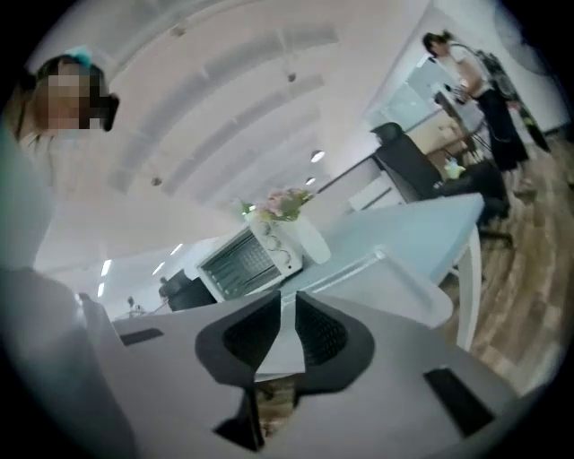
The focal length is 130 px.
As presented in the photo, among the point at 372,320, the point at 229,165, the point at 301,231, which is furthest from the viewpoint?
the point at 229,165

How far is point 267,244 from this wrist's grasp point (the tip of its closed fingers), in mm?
372

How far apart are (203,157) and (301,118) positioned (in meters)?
2.977

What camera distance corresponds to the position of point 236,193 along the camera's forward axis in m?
4.849

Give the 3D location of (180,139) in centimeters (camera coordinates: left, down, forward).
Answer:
(217.2, -177.3, 202.6)

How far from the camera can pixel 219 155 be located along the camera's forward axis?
311.7 cm

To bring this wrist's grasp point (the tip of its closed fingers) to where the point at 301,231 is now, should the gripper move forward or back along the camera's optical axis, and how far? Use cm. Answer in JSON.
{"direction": "forward", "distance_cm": 35.2}

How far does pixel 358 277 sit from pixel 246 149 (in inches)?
163.75

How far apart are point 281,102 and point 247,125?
1007 mm

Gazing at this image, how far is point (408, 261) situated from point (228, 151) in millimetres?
4047

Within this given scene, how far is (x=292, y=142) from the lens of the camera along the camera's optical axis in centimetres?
414.1

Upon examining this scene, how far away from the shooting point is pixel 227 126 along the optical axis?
252.8 centimetres

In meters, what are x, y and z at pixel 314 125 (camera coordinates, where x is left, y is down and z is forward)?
(-0.863, -3.341, 3.789)

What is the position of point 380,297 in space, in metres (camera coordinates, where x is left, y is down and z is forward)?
(-0.153, 0.116, 0.183)

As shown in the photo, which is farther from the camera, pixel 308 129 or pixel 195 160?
pixel 308 129

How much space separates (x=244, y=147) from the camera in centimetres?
336.9

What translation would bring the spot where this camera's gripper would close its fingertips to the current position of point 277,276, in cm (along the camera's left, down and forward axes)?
(3.4, 14.1, 40.2)

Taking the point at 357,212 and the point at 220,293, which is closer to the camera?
the point at 220,293

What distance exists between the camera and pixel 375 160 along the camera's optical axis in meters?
0.904

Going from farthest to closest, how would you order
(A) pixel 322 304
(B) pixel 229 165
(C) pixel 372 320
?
(B) pixel 229 165
(A) pixel 322 304
(C) pixel 372 320

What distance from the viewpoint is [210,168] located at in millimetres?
3306

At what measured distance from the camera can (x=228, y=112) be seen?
86.71 inches

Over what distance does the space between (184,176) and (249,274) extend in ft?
12.059

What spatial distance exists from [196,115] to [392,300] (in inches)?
131.72

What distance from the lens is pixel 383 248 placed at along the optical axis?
292 mm

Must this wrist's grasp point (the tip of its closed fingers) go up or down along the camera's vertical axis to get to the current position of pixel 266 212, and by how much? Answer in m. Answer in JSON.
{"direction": "up", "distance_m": 0.097}
